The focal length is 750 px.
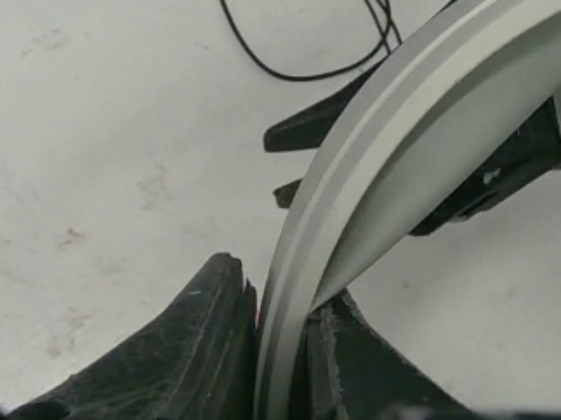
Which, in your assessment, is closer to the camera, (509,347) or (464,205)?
(464,205)

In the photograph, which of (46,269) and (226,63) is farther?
(226,63)

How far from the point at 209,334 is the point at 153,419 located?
0.104 feet

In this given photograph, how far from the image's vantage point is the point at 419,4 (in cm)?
66.6

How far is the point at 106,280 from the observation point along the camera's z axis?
53.6cm

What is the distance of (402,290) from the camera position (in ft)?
1.896

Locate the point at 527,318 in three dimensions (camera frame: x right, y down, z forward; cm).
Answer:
(19.6, 8.6, 59.2)

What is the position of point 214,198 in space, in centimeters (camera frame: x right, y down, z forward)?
(-4.9, -0.9, 57.1)

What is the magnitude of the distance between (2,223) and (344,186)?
1.530 feet

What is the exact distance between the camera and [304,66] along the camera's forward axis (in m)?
0.622

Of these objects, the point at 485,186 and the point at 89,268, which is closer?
the point at 485,186

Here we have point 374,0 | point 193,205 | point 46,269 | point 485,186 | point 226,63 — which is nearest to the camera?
point 485,186

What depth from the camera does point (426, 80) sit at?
115mm

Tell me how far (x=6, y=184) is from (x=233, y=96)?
18.4 centimetres

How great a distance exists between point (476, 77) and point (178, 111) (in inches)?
18.99

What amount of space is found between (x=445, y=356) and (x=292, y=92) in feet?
0.790

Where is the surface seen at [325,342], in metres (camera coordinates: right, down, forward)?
(0.006, 0.017, 0.098)

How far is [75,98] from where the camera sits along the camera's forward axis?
574mm

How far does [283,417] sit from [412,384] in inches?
1.39

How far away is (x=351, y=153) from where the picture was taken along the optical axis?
0.383ft

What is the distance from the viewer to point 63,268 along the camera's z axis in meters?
0.533

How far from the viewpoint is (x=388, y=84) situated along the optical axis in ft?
0.390

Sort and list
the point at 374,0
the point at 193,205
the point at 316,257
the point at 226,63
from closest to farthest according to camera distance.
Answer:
the point at 316,257
the point at 193,205
the point at 226,63
the point at 374,0
